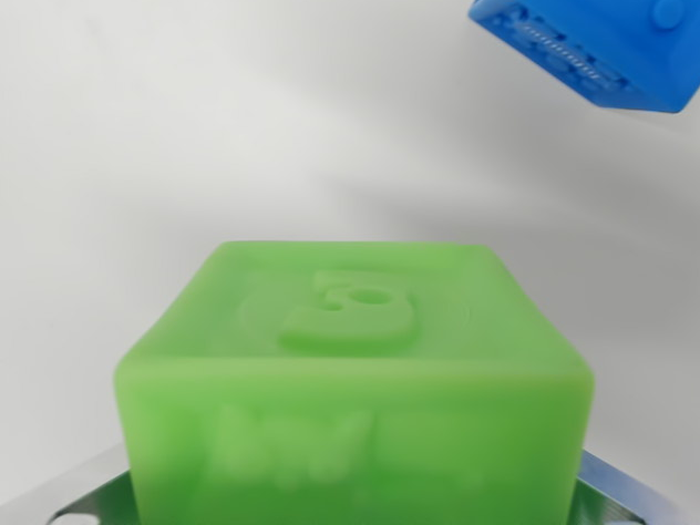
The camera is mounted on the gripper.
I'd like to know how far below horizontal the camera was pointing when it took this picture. 73 deg
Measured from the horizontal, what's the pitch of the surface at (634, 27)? 2 deg
